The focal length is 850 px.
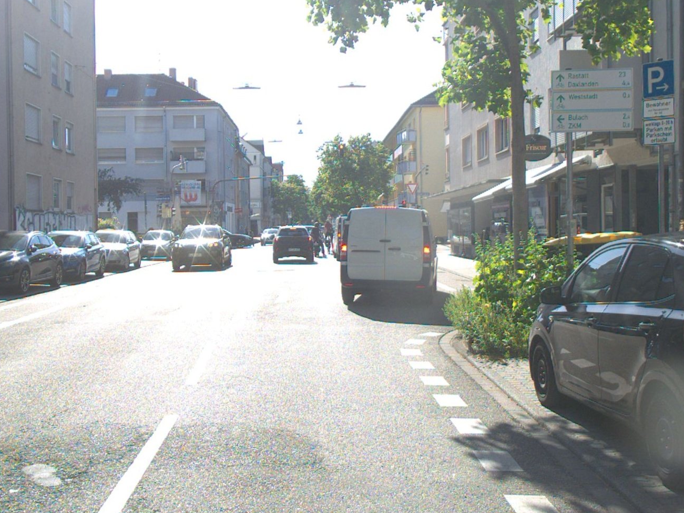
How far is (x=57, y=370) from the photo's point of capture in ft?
31.0

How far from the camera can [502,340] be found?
10644mm

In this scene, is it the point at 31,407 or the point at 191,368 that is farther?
the point at 191,368

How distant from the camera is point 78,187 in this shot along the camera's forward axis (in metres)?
42.1

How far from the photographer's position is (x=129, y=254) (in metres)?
33.0

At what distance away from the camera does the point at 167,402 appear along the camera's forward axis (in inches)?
302

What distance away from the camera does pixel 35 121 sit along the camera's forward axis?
3574 cm

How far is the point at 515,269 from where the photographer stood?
39.2 feet

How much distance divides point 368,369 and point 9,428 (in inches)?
159

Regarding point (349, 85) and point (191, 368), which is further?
point (349, 85)

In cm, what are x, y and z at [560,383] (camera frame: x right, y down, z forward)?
(188, 105, 740)

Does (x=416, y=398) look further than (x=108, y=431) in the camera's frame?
Yes

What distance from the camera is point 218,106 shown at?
77.9 m

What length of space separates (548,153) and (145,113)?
5790 cm

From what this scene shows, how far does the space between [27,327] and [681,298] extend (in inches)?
456

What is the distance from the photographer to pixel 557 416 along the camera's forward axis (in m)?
7.22

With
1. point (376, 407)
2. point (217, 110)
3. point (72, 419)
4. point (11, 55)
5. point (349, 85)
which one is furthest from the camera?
point (217, 110)

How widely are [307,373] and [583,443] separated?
138 inches

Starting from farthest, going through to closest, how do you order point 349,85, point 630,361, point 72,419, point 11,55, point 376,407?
point 349,85 → point 11,55 → point 376,407 → point 72,419 → point 630,361

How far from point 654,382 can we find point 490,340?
4.98 metres

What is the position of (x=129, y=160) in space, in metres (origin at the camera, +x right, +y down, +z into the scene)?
(-19.71, -8.48, 78.04)

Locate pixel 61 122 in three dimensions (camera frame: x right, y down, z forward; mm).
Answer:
(-13146, -5990, 39361)

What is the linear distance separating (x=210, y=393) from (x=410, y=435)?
230cm
